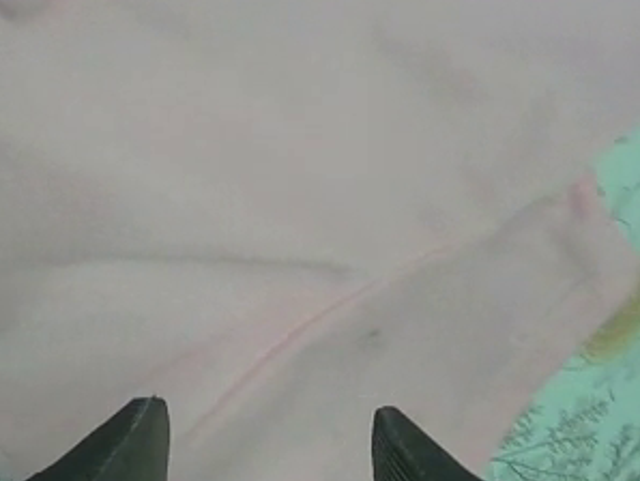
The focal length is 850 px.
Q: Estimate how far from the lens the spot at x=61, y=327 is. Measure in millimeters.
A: In camera coordinates, the spot at x=61, y=327 has a depth of 209 millimeters.
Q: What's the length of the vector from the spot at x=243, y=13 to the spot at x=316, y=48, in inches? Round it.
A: The straight-line distance between the spot at x=243, y=13 and the spot at x=316, y=48 is 1 inch.
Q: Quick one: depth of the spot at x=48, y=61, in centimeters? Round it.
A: The camera sees the spot at x=48, y=61 at a depth of 19 centimeters.
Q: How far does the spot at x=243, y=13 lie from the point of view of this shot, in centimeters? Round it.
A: From where the picture was taken, the spot at x=243, y=13 is about 21 centimeters away.
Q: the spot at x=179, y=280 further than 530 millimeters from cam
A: No.
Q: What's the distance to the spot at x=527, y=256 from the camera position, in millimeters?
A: Looking through the camera, the spot at x=527, y=256 is about 279 millimeters away.
